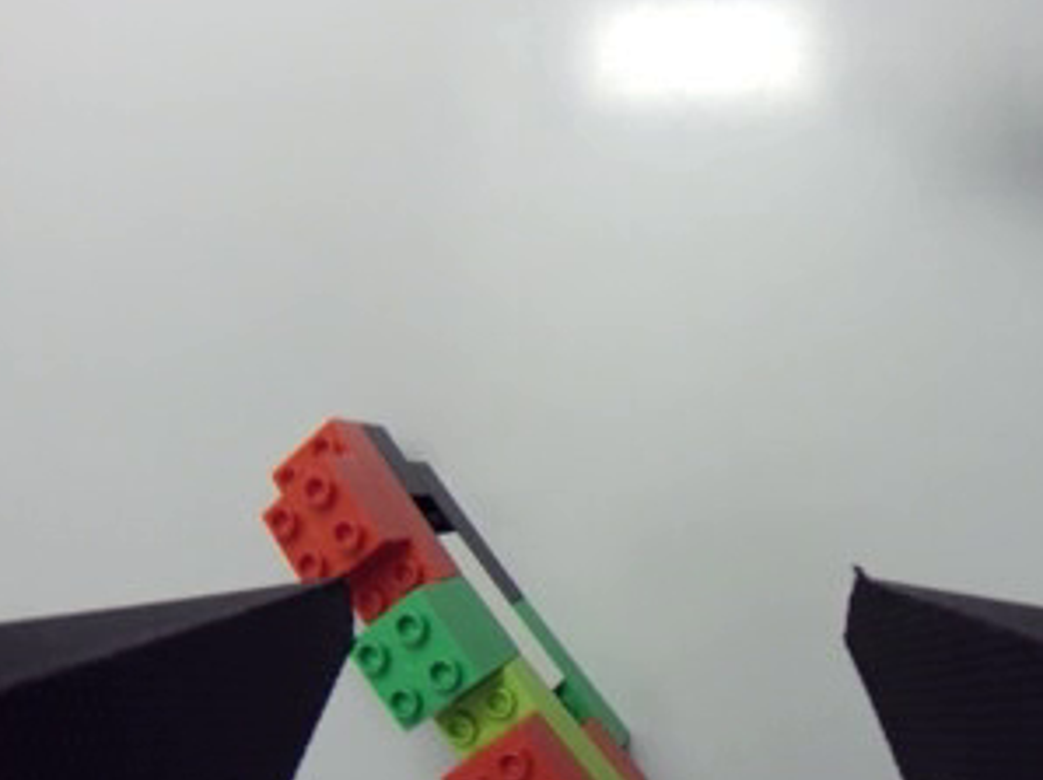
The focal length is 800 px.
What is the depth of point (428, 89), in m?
0.317
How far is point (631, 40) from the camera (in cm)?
30.2
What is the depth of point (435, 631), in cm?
21.1
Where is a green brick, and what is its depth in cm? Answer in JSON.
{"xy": [432, 645], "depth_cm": 21.0}
